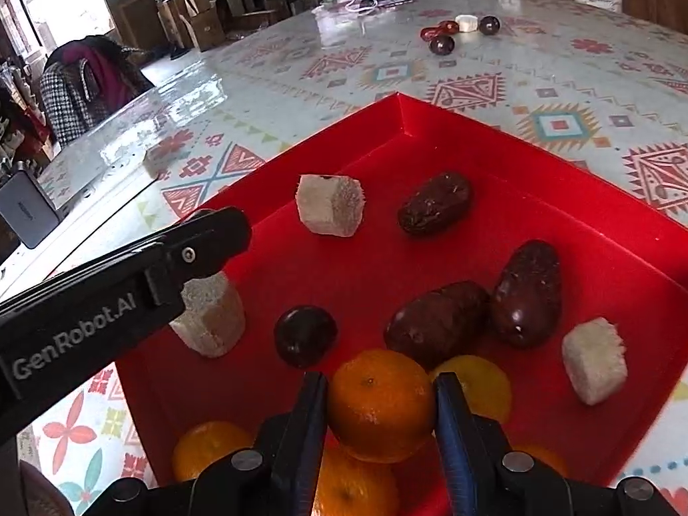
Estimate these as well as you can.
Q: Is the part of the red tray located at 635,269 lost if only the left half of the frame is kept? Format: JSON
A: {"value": "yes"}
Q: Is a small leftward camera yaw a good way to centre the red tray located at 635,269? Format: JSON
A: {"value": "no"}
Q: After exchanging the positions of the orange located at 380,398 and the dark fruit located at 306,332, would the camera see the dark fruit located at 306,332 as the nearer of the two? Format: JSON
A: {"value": "yes"}
